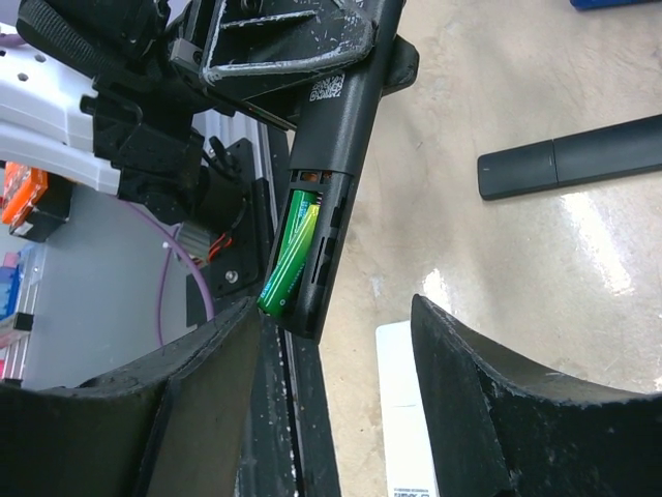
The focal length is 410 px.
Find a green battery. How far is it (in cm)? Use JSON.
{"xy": [281, 285], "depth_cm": 14.8}
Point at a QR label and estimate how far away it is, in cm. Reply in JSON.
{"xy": [327, 88], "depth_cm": 15.0}
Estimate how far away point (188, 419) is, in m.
0.076
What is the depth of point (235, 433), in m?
0.109
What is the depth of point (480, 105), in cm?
35.8
